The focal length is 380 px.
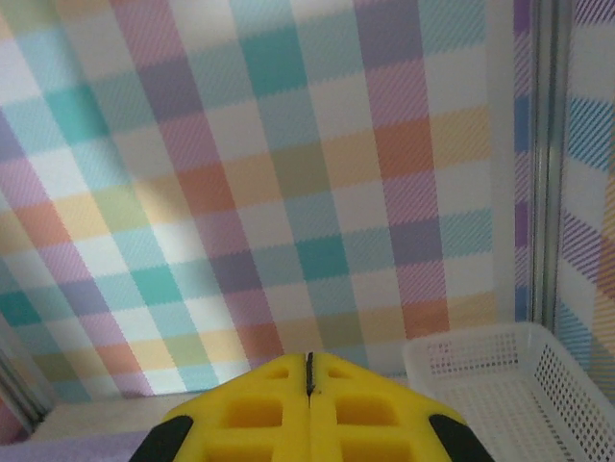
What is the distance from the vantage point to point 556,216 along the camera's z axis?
60.8 cm

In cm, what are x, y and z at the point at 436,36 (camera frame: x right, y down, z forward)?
(19.3, -28.3, 54.1)

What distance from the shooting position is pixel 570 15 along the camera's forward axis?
48.4 centimetres

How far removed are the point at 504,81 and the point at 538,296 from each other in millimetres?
388

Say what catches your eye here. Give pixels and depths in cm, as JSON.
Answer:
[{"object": "white perforated basket", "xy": [504, 390], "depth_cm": 70.0}]

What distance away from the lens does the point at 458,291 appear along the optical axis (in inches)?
28.40

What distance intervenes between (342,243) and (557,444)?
0.470 metres

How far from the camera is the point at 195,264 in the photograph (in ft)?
2.441

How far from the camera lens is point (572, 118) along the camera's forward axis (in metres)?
0.524

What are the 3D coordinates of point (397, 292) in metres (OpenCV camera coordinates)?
(0.183, 0.116, 0.734)

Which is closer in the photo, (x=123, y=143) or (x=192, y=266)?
(x=123, y=143)

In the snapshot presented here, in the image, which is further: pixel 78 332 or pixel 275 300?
pixel 78 332

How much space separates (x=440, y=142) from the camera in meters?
0.606

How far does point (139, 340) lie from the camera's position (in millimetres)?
843

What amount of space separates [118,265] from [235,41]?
486 millimetres

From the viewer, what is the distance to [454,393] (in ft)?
2.363

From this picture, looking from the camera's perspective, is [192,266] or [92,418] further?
[92,418]

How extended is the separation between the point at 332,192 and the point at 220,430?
1.998ft
